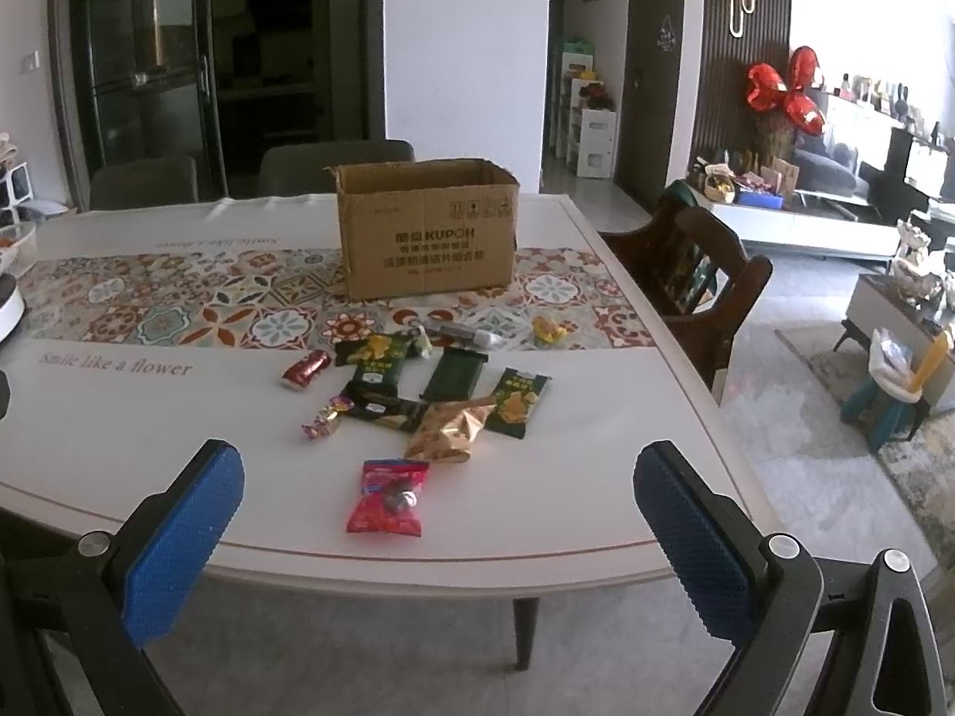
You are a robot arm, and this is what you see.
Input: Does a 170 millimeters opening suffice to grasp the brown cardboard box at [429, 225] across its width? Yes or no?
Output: No
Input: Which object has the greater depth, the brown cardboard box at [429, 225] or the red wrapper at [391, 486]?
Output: brown cardboard box
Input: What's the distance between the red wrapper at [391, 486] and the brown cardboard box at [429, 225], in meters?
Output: 0.338
